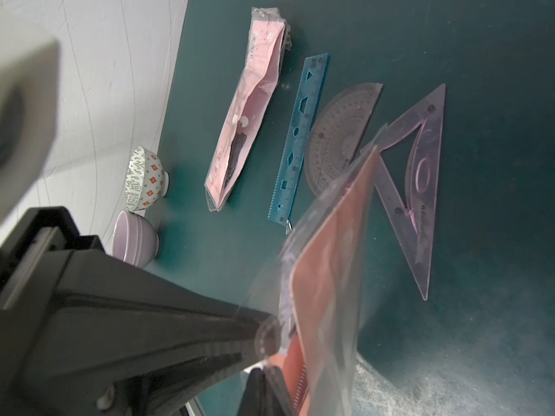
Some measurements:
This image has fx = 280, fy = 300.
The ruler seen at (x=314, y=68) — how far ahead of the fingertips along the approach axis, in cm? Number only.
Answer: 25.7
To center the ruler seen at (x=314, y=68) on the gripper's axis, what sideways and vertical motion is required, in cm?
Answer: 5.5 to the right and 9.4 up
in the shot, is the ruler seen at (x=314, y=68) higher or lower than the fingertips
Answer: higher
